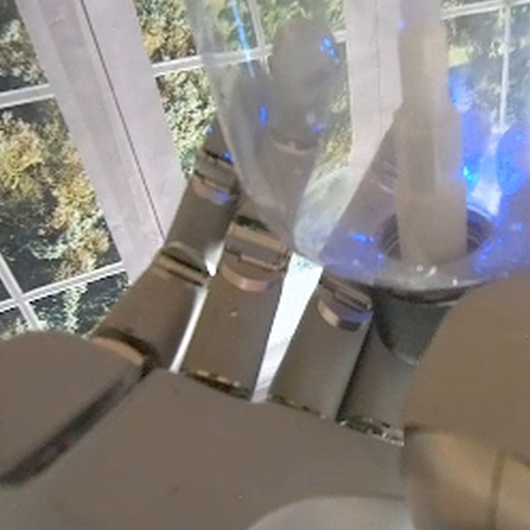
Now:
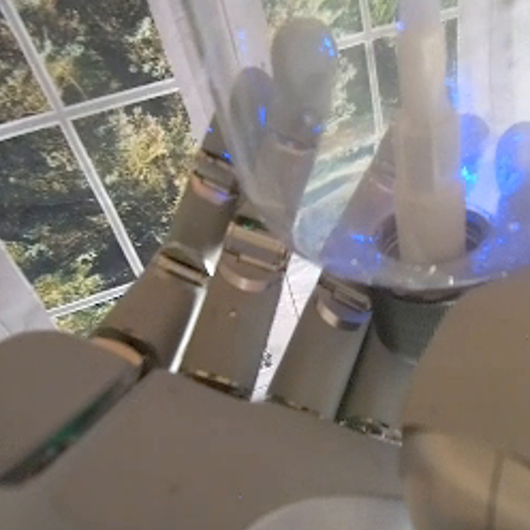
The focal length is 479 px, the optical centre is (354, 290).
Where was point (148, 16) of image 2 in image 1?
[17, 18]
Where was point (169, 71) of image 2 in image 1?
[43, 76]
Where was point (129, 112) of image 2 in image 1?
out of view
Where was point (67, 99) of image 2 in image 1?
out of view
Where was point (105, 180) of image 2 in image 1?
out of view
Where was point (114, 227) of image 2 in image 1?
out of view
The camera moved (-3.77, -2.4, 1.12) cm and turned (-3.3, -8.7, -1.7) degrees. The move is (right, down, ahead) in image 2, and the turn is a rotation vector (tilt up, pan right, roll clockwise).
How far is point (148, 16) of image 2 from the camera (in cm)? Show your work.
Same point in image 1: (17, 18)
Lens distortion: small, but non-square pixels can throw off triangulation
Estimated depth ≈ 45.8 cm
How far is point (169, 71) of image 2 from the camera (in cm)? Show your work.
Same point in image 1: (43, 76)
Lens distortion: small, but non-square pixels can throw off triangulation
Estimated depth ≈ 48.9 cm
